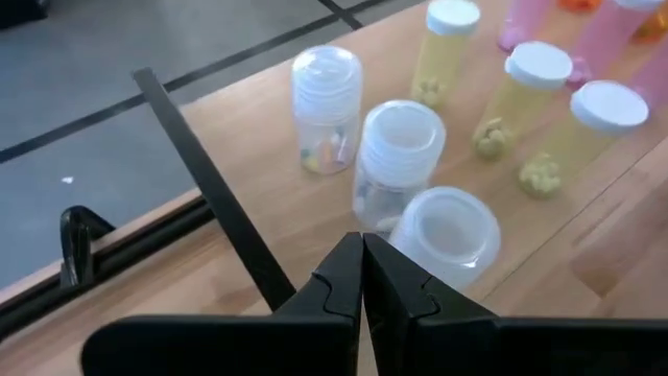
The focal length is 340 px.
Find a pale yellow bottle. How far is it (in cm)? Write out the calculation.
Location: (453, 34)
Edge pixels: (422, 43), (460, 58)
Apparent size = √((460 − 422)² + (58 − 43)²) = 41 px
Real size ≈ 2.3 cm
Depth = focal length × real size ÷ apparent size = 340 × 2.3 ÷ 41 = 19.1 cm
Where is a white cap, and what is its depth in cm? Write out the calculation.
Location: (539, 64)
Edge pixels: (512, 52), (566, 79)
Apparent size = √((566 − 512)² + (79 − 52)²) = 60 px
Real size ≈ 2.6 cm
Depth = focal length × real size ÷ apparent size = 340 × 2.6 ÷ 60 = 14.7 cm
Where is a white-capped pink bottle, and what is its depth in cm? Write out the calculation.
Location: (606, 30)
Edge pixels: (590, 21), (623, 48)
Apparent size = √((623 − 590)² + (48 − 21)²) = 43 px
Real size ≈ 2.8 cm
Depth = focal length × real size ÷ apparent size = 340 × 2.8 ÷ 43 = 22.1 cm
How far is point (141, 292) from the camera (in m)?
0.300
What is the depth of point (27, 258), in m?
1.139
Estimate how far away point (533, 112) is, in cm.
16.9
